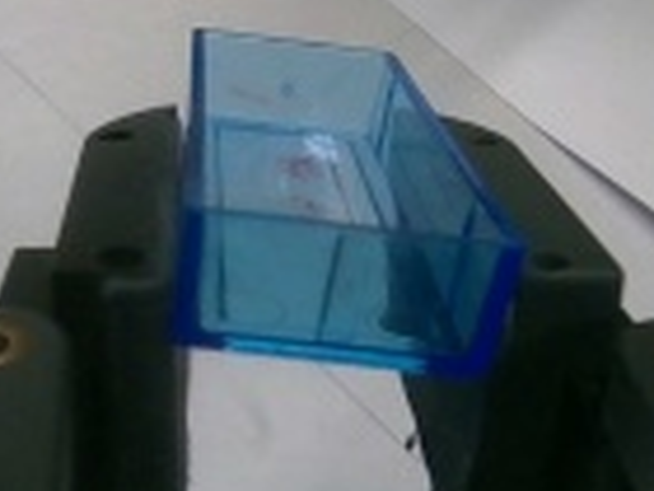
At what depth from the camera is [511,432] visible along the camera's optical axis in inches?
3.70

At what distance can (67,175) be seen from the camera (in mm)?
213

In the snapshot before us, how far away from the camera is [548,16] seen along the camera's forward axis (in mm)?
286

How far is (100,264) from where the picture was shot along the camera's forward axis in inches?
3.43

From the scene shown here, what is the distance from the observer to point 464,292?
0.09 metres

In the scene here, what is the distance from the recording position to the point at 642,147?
0.883 feet

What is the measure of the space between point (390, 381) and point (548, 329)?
4.75 inches

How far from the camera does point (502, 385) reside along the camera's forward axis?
0.304 feet

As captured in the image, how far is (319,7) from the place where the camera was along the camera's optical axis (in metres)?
0.26

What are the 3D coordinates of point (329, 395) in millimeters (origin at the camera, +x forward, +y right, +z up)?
(204, 0, -30)

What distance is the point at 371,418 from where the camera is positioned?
0.669 feet

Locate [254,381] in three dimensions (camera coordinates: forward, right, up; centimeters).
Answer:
(20.0, -1.5, -2.7)

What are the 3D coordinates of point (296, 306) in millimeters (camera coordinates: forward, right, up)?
(91, -3, -5)
